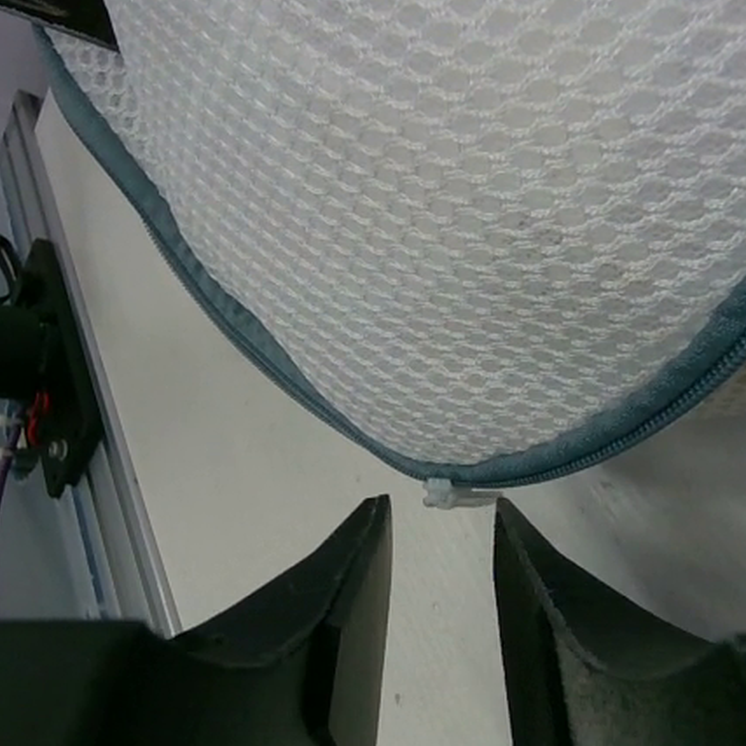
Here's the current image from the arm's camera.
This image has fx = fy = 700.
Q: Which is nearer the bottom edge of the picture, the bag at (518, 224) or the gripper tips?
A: the gripper tips
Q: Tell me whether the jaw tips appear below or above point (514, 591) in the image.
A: above
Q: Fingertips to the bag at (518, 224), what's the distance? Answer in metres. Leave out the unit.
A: 0.083
